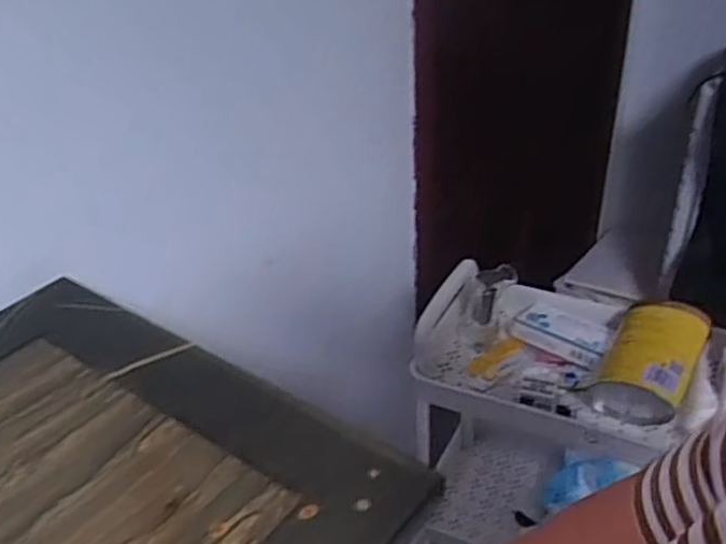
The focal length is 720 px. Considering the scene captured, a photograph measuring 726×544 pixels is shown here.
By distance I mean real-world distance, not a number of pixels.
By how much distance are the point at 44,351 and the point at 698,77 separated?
1701 millimetres

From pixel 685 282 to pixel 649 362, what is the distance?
817 mm

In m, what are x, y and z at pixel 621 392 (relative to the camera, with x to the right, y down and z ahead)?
(0.306, 0.144, 0.867)

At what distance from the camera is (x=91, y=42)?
0.88 m

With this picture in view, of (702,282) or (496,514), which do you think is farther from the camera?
(702,282)

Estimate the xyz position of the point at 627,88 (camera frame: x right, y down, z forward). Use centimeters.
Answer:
(63.9, -44.3, 176.4)

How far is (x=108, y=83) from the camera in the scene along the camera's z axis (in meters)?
0.99

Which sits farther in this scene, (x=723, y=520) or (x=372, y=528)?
(x=372, y=528)

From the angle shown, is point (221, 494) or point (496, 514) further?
point (496, 514)

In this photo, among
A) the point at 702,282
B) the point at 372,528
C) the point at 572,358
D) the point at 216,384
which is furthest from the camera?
the point at 702,282

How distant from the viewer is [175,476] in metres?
0.48

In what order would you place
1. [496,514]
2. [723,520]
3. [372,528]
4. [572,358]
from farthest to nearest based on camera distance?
[496,514] → [572,358] → [372,528] → [723,520]

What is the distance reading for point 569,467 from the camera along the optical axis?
1.07 metres

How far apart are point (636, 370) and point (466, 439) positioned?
0.41m

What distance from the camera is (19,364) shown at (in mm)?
583

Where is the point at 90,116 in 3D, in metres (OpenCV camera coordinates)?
(-0.396, -0.226, 1.035)

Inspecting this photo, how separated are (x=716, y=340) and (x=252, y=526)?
69.1 cm

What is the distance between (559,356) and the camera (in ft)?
3.12

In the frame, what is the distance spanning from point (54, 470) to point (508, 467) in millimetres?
821

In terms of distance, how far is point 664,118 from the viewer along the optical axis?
1.83 m

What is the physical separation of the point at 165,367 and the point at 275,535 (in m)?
0.20

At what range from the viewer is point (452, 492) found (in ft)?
3.70

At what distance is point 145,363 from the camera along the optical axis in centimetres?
58.1
